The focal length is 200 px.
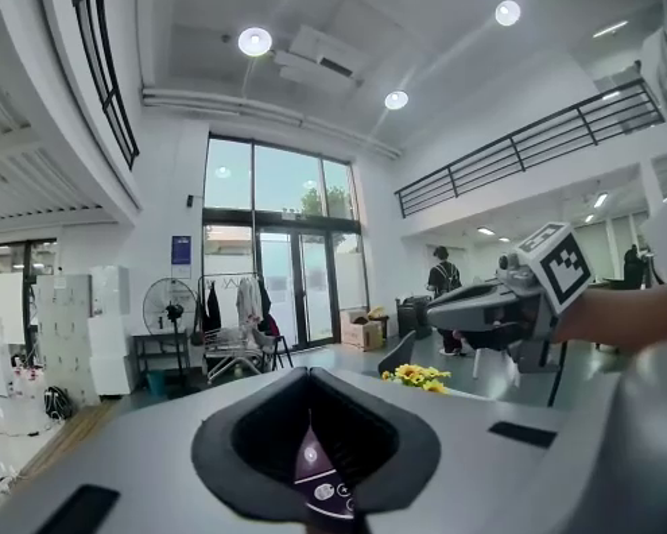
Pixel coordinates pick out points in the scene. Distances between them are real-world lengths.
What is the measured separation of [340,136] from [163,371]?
5.77 meters

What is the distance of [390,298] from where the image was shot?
192.44 inches

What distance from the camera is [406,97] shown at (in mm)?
3639

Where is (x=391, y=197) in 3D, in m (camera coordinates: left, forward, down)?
(-1.640, 5.518, -1.933)

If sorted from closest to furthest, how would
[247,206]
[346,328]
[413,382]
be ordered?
[413,382], [247,206], [346,328]

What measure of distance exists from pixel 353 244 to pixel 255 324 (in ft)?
10.28

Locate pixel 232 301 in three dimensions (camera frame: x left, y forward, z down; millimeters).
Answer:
(1648, 3057, 570)

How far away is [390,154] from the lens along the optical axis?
5.38 metres

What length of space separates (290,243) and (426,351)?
3204 mm

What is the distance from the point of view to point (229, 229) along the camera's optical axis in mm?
3291

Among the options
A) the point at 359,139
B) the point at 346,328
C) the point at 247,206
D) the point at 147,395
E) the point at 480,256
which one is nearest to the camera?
the point at 147,395

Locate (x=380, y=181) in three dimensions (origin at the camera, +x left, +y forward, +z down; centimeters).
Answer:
(-133.4, 540.2, -235.9)

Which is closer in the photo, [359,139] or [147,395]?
[147,395]

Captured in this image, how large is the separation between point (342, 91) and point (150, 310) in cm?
523.4

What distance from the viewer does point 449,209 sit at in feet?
14.58

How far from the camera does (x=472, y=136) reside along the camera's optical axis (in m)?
3.82

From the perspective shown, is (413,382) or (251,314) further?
(251,314)

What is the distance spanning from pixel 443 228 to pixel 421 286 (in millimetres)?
1698

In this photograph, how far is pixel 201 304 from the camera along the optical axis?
2.61 m

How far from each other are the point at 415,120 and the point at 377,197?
233.9cm

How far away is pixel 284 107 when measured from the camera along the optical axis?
3718mm

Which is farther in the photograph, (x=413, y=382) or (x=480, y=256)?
(x=480, y=256)

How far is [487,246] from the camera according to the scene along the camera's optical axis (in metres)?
5.32
